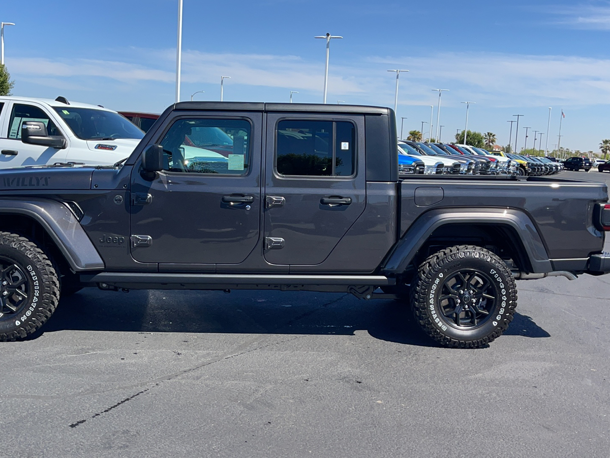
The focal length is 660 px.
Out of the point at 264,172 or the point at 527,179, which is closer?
the point at 264,172

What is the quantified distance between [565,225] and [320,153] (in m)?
2.01

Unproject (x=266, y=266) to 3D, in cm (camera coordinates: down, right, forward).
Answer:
(29, -30, 515)

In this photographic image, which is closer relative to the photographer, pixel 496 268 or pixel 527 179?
pixel 496 268

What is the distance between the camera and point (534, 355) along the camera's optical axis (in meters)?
5.24

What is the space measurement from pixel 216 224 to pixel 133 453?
2059 millimetres

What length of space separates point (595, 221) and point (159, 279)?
345cm

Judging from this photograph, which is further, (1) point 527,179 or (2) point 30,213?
(1) point 527,179

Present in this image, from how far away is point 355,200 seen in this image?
5101mm

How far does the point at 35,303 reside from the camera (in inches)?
196

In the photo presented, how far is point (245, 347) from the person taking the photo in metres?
5.17

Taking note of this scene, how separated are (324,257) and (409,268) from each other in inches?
29.7

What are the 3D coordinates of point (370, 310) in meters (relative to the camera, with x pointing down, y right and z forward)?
(0.80, 0.64, 6.51)

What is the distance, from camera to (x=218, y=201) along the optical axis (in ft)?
16.5

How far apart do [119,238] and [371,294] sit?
2.04 metres

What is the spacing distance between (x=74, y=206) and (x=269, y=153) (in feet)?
5.11

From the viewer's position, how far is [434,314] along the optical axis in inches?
206

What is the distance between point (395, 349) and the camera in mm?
5286

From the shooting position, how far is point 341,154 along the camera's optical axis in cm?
517

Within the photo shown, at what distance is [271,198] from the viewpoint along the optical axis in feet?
16.5

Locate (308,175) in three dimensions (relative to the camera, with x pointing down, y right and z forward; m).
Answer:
(-0.42, 0.03, 5.14)
